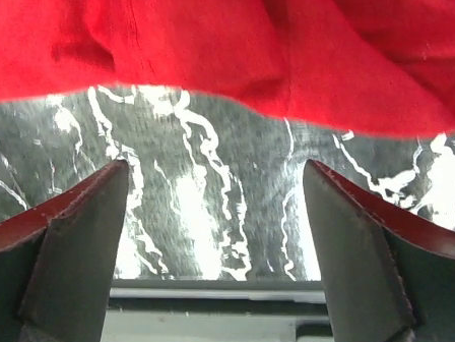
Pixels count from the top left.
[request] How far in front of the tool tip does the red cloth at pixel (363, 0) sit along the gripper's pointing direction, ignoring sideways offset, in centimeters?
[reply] 6
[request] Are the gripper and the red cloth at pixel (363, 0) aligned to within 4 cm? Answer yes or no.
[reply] no
